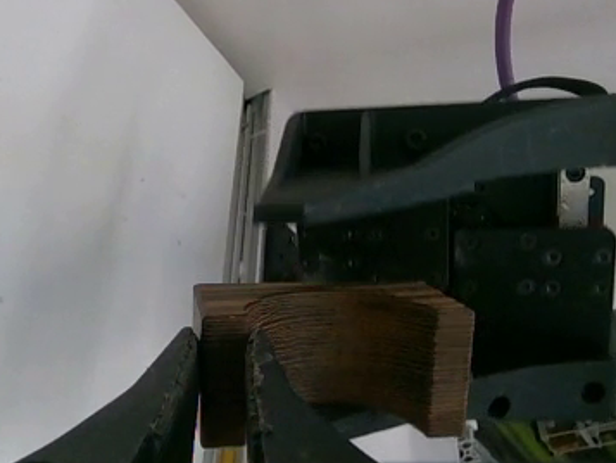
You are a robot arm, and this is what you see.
How far does the point at (220, 361) lie from the point of view of this shot? Round it.
=> about 14 centimeters
For this image, determine the depth of the point at (132, 273). Round it.
=> about 49 centimeters
What's the depth of the point at (244, 270) in this frame? Round it.
=> about 65 centimeters
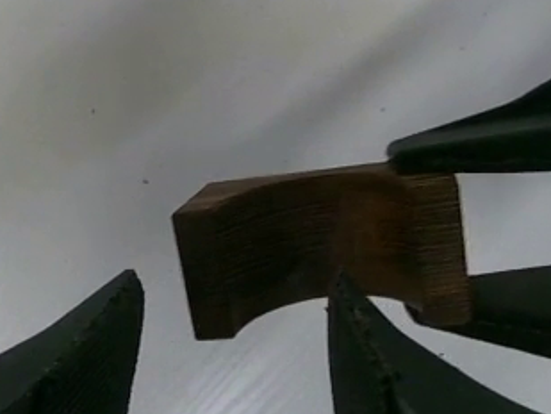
How far does the point at (295, 364) lie from the point of view of this shot? Round it.
=> about 28 centimeters
For this image, determine the depth of the point at (423, 41). Round it.
=> about 28 centimeters
What's the depth of the point at (503, 339) in this frame? Round it.
=> about 15 centimeters
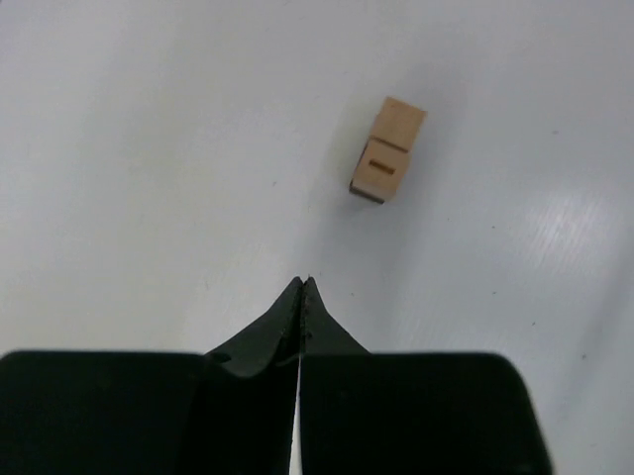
How far does the point at (345, 263) lie from the point of view of this shot? Round it.
=> about 32 centimeters
For this image, determine the depth of the point at (435, 277). Round it.
=> about 31 centimeters
What's the depth of the point at (80, 320) in this frame? Round it.
=> about 32 centimeters
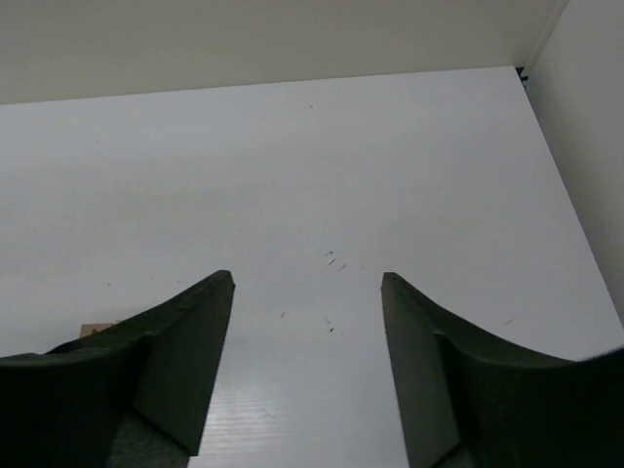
How far does the point at (247, 152) lie from the point of view of this shot? Round it.
=> about 51 centimeters
For this image, determine the depth of the point at (366, 183). Round it.
=> about 48 centimeters
What's the depth of the point at (510, 125) in this frame? Round it.
=> about 51 centimeters
